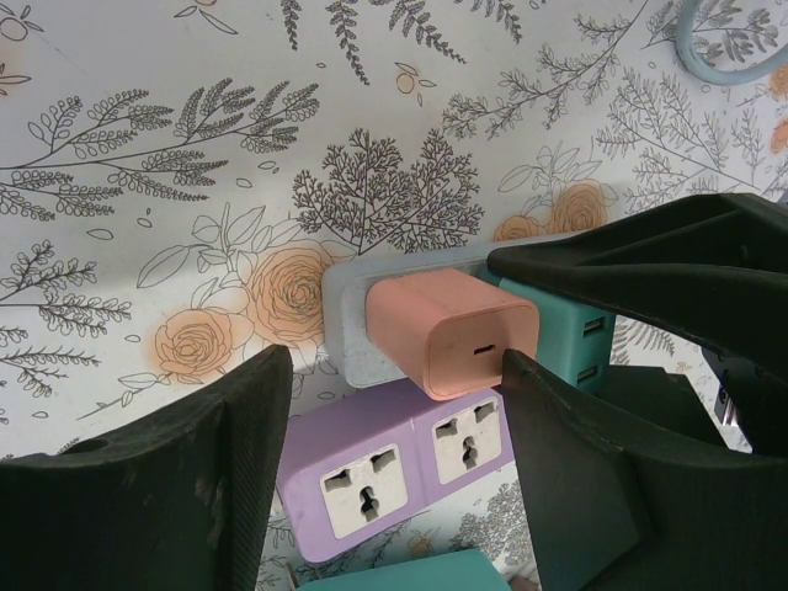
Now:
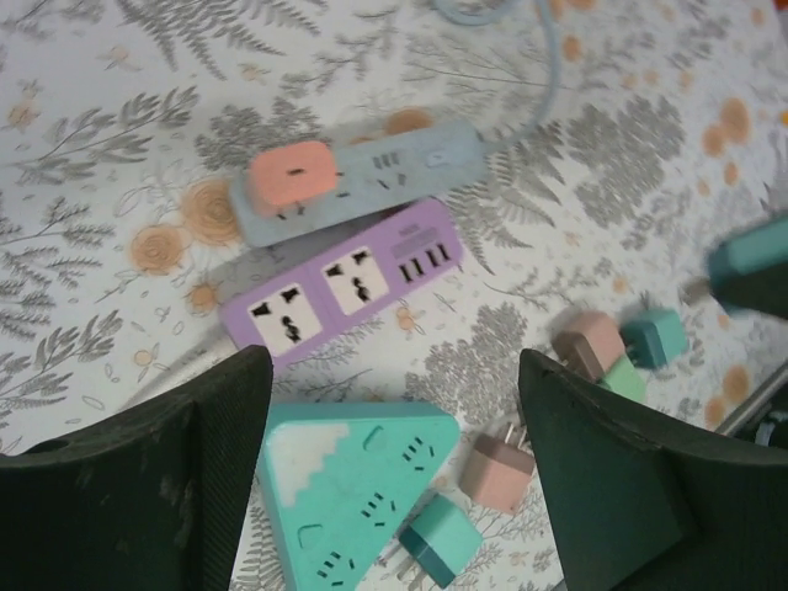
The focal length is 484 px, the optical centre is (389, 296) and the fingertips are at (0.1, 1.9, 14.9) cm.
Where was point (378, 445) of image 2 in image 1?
out of view
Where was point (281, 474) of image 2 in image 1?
out of view
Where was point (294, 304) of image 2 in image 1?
[383, 472]
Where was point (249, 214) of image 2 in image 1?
[357, 332]
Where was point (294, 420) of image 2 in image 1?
out of view
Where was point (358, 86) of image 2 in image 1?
[542, 136]
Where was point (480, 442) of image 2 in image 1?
[512, 582]
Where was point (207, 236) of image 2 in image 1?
[273, 331]
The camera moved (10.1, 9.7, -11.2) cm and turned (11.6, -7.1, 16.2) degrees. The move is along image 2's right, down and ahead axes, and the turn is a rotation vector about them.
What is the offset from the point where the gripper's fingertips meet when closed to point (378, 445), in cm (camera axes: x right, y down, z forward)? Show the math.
In image 1: out of view, so can't triangulate
Depth by eye ≈ 29.3 cm
Right of the camera = (x − centre x) × depth ÷ focal length = (378 − 389) × 29.3 ÷ 484 = -0.7 cm
Down from the camera = (y − centre y) × depth ÷ focal length = (445 − 296) × 29.3 ÷ 484 = 9.0 cm
From the fingertips = (right, down, depth) − fingertips = (-0.7, 9.0, 29.3) − (0.1, 1.9, 14.9) = (-0.8, 7.1, 14.4) cm
If I closed now, would that point be between the fingertips? no
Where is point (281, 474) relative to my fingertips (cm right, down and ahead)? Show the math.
In image 1: out of view, so can't triangulate
Depth by eye ≈ 26.4 cm
Right of the camera = (x − centre x) × depth ÷ focal length = (281 − 389) × 26.4 ÷ 484 = -5.9 cm
Down from the camera = (y − centre y) × depth ÷ focal length = (474 − 296) × 26.4 ÷ 484 = 9.7 cm
From the fingertips = (right, down, depth) − fingertips = (-5.9, 9.7, 26.4) − (0.1, 1.9, 14.9) = (-6.0, 7.8, 11.5) cm
If I closed now, would that point be between the fingertips? no
